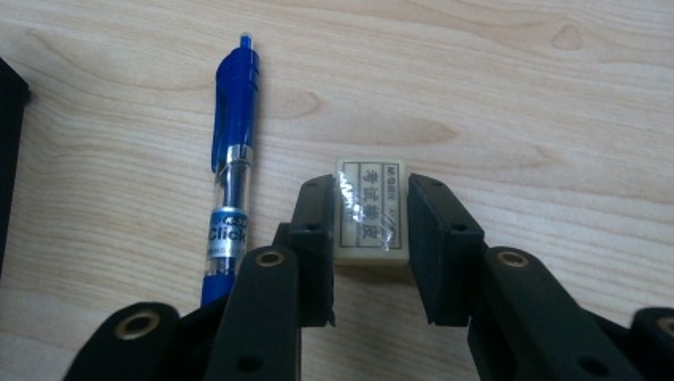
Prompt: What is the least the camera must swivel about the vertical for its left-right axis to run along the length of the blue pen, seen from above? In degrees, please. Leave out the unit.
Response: 87

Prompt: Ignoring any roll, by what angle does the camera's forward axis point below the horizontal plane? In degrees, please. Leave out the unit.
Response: 67

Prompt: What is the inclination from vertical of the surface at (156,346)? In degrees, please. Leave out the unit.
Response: 41

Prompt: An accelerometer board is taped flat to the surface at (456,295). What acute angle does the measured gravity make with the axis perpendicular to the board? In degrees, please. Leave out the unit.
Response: 42

